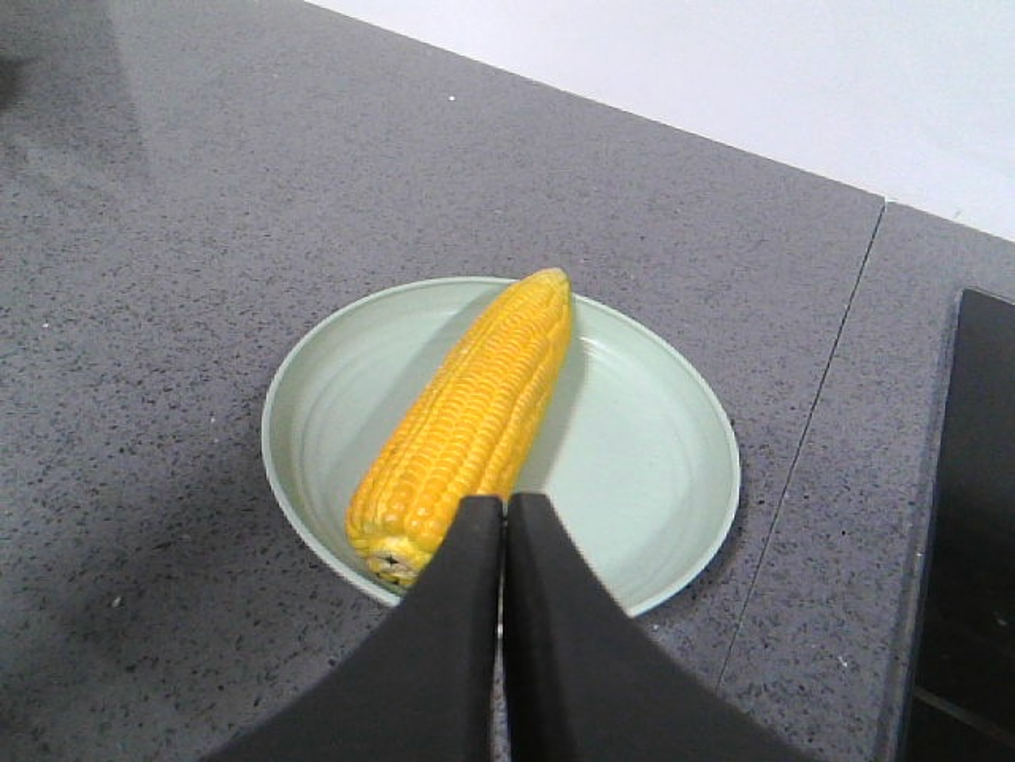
Question: Not the length, the width: how wide is the corn cob? A rough figure will do.
Answer: I'd estimate 48 mm.

Question: Give me the depth of the green plate. A rough figure will do.
Answer: 327 mm from the camera.

